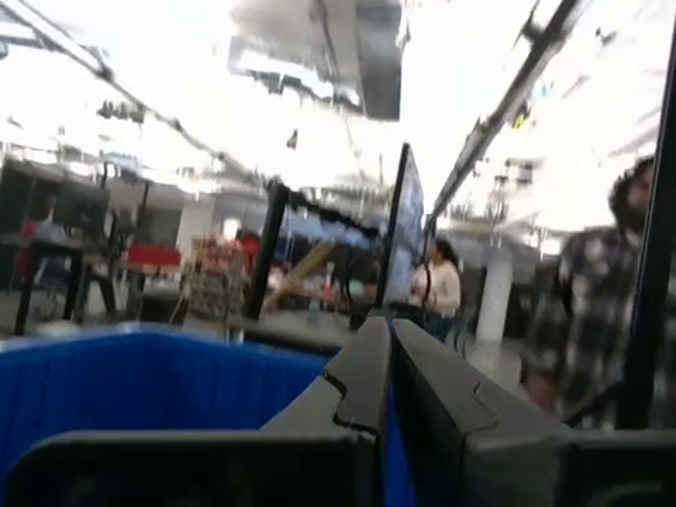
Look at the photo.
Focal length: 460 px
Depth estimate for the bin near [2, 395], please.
Approximately 37.4 cm.
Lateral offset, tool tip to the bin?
Left by 29.8 cm.
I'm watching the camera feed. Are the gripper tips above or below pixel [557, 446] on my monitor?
Above.
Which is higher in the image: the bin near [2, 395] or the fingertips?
The fingertips.
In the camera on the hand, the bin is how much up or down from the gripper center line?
Down by 18.4 cm.
